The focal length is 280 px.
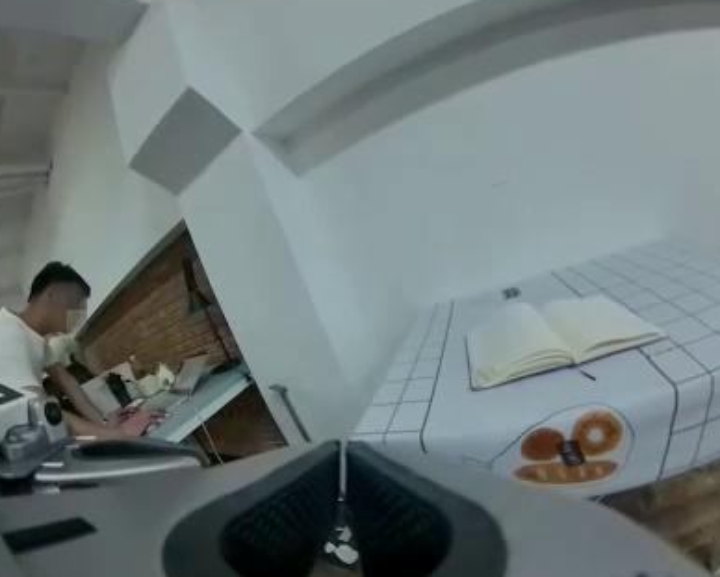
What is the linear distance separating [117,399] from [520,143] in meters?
2.035

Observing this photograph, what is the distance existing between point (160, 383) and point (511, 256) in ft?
5.114

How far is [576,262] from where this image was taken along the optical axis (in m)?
0.697

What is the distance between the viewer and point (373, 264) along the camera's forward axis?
915 millimetres

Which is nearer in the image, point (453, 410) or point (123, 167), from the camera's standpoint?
point (453, 410)

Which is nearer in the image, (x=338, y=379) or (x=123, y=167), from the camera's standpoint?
(x=338, y=379)

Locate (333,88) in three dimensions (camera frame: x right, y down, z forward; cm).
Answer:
(-7.2, -58.0, 71.3)

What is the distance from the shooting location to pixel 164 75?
0.611 metres

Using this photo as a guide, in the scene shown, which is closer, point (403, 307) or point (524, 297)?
point (524, 297)

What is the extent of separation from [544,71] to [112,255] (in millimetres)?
2105

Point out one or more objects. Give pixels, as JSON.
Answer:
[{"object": "round printed motif", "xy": [607, 431]}]

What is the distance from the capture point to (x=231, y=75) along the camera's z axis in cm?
73.2

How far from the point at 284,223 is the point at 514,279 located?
693 millimetres

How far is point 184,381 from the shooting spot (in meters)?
1.008

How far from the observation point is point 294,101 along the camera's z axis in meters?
0.701

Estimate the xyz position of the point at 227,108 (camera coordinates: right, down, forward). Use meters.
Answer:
(-0.384, -0.536, 0.699)

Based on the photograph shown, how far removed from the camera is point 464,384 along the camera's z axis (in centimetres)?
39.2

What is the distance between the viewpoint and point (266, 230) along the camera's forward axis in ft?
2.618
